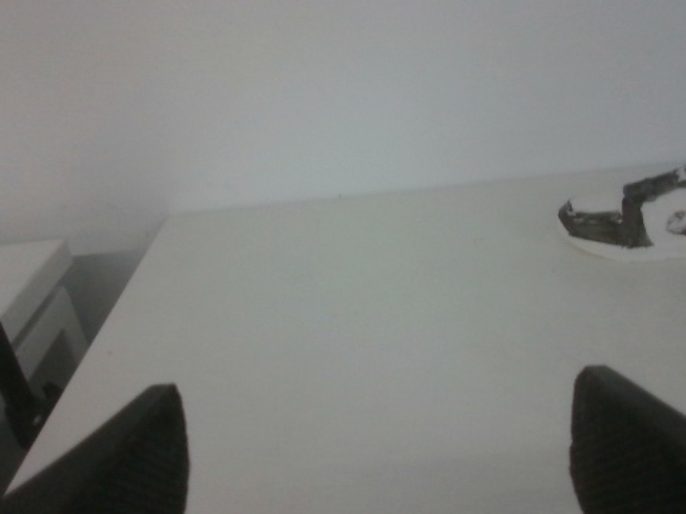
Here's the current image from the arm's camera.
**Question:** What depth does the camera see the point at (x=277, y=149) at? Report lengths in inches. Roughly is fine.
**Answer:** 25 in

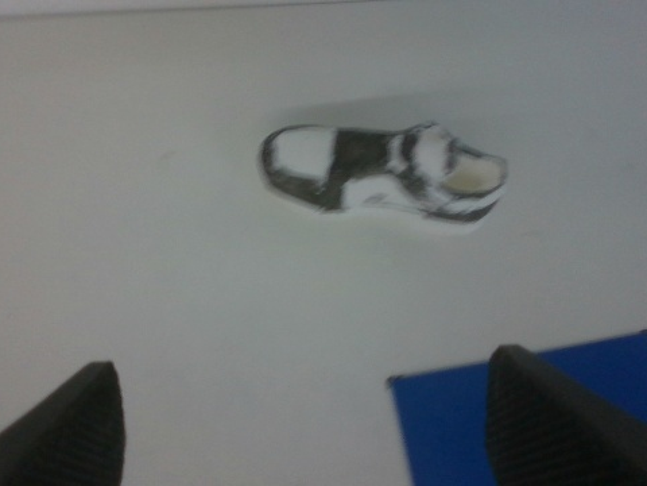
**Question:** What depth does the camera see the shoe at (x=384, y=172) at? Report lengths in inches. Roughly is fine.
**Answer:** 15 in

